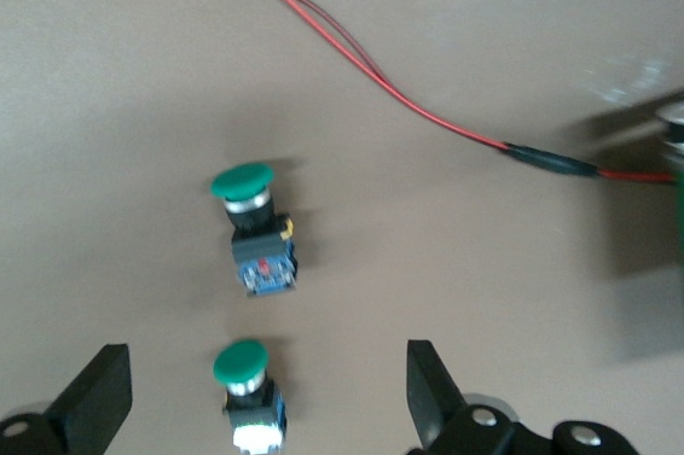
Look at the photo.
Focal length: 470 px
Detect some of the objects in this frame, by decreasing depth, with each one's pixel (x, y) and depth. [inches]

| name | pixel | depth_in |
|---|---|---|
| green push button switch | [241, 362] | 12.6 |
| green push button switch | [244, 181] | 10.8 |

